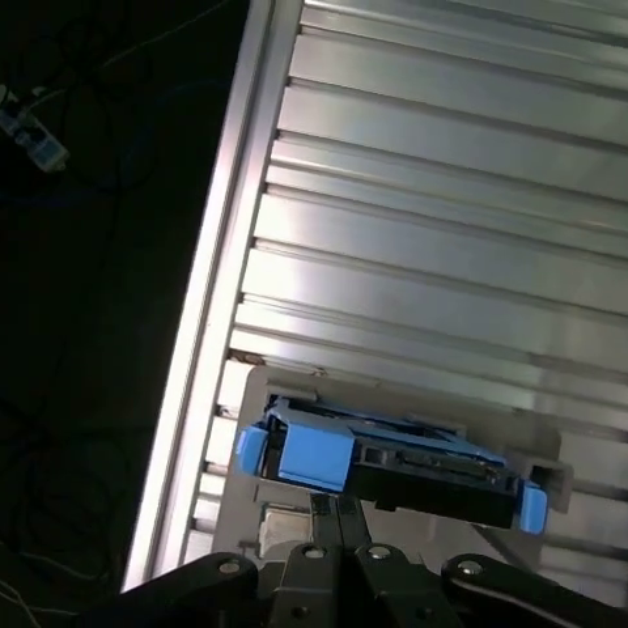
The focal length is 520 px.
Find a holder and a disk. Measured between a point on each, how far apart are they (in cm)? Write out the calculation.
Holder: pixel (296, 391), depth ≈ 32.4 cm
Disk: pixel (419, 472), depth ≈ 20.2 cm
Offset in the image plane ≈ 5.1 cm
Depth offset = 32.4 - 20.2 = 12.2 cm
Distance = √(offset in the image plane² + depth offset²) = √(5.1² + 12.2²) = 13.2 cm
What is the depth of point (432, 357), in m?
0.358
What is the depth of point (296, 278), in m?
0.361
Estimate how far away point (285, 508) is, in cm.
33.4
